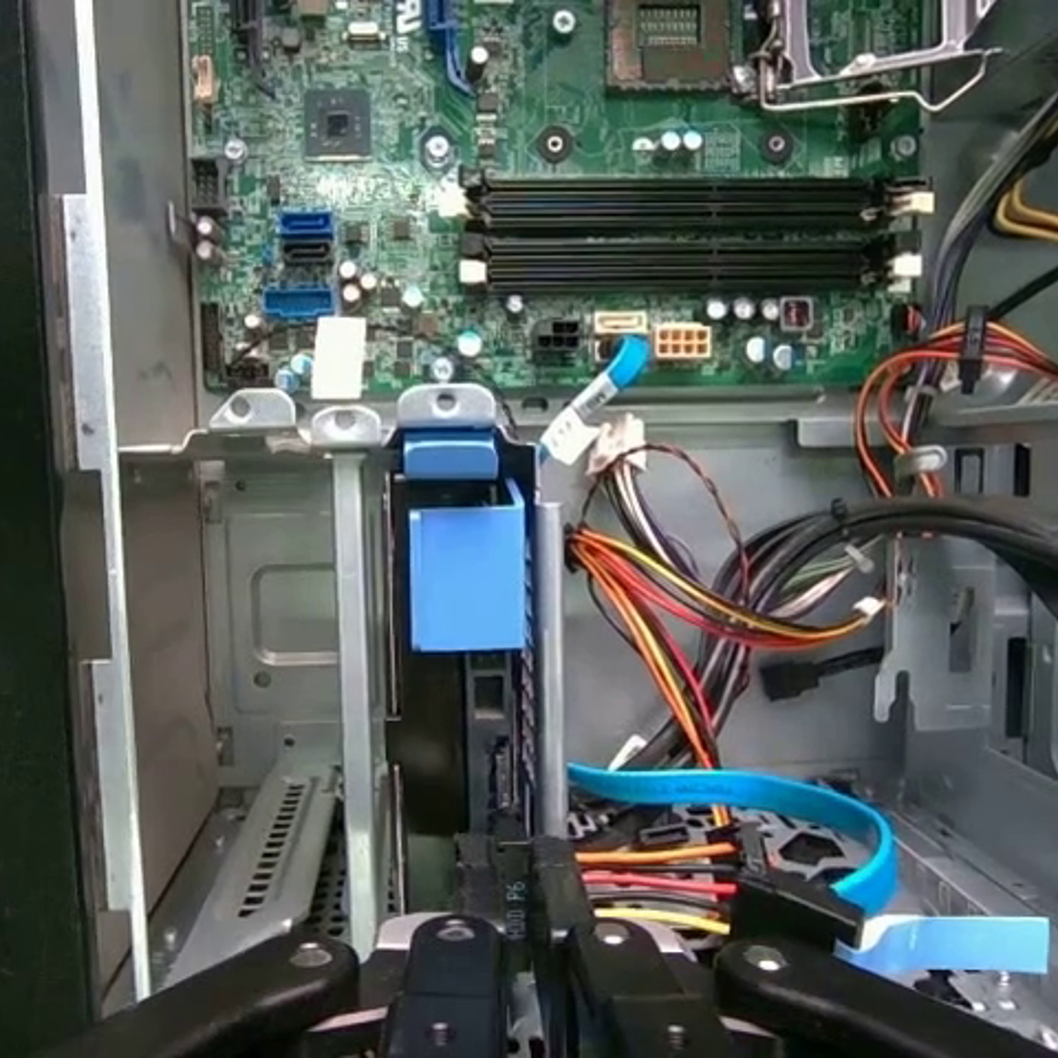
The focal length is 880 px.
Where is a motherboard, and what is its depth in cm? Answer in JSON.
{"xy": [516, 186], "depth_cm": 28.3}
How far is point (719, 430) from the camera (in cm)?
31.1
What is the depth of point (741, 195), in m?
0.287
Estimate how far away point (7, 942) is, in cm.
14.4
